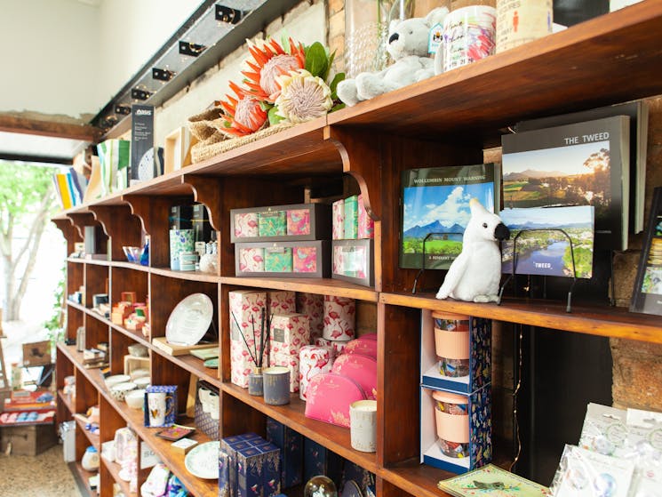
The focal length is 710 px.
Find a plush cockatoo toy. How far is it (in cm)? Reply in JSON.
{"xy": [477, 259], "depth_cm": 125.1}
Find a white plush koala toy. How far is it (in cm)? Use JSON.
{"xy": [403, 57], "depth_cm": 140.2}
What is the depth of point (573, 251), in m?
1.159
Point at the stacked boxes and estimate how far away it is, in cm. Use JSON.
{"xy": [454, 394], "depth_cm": 138.7}
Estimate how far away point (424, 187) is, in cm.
138.9
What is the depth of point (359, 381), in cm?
164.8
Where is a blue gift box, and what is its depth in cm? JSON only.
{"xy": [474, 432], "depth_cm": 136.3}
